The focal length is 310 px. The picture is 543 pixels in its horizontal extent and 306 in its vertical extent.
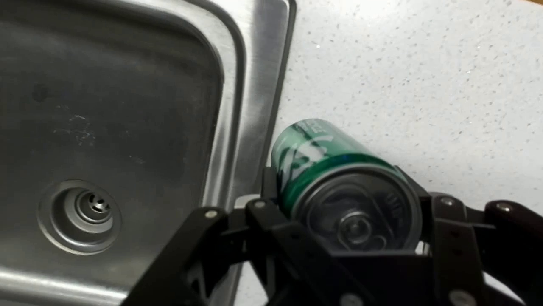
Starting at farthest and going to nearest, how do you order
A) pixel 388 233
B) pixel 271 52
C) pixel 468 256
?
pixel 271 52 > pixel 388 233 > pixel 468 256

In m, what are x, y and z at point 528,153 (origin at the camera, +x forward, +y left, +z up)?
(0.307, -0.250, 0.000)

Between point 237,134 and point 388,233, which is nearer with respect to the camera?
point 388,233

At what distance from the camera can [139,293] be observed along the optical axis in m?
0.082

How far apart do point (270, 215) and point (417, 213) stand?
2.52 inches

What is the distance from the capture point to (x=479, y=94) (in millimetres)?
285

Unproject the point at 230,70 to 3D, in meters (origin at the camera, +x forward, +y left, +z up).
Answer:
(0.266, 0.037, 0.072)

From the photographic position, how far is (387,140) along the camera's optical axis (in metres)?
0.296

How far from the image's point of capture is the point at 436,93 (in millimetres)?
283

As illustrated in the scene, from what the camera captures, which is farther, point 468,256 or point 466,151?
point 466,151

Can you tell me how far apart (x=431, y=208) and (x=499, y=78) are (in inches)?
9.04

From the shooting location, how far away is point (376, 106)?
0.934ft

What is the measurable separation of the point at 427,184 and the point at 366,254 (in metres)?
0.247

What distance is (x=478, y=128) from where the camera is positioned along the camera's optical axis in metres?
0.296

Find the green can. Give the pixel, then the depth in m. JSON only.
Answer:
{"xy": [318, 148], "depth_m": 0.154}

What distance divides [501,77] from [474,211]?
21.8 centimetres

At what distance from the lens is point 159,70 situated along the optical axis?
274 mm

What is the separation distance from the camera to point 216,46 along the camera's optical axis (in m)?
0.261
